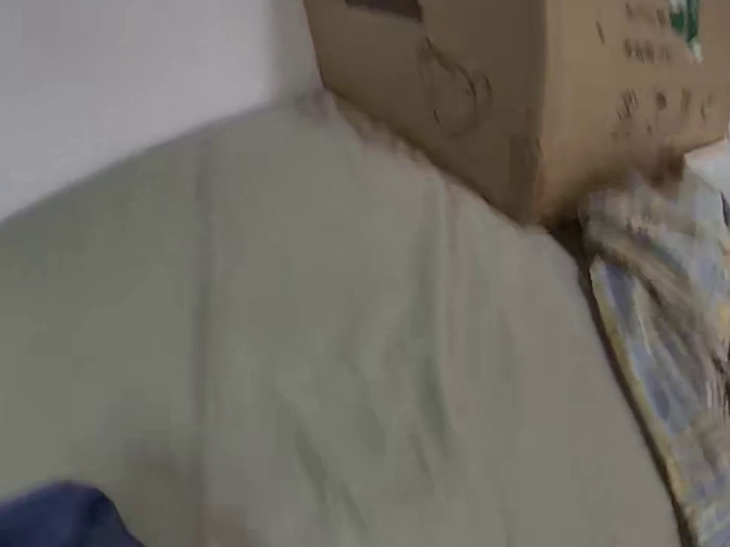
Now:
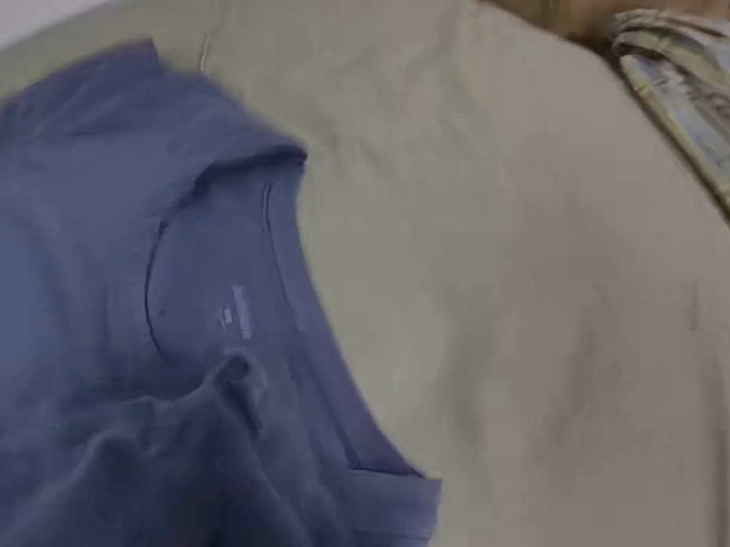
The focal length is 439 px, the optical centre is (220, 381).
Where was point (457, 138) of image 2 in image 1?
[425, 471]
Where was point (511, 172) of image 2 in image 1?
[464, 506]
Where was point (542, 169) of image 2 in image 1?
[490, 493]
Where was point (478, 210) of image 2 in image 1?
out of view
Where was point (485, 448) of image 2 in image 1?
out of view
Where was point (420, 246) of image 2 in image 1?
out of view
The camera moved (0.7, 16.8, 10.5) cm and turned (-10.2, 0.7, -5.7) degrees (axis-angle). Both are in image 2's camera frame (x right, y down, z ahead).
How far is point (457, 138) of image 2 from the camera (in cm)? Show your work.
Same point in image 1: (425, 471)
Lens distortion: too large to triangulate
Depth ≈ 20.7 cm
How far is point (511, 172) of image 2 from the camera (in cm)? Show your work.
Same point in image 1: (464, 506)
Lens distortion: too large to triangulate
Depth ≈ 18.7 cm
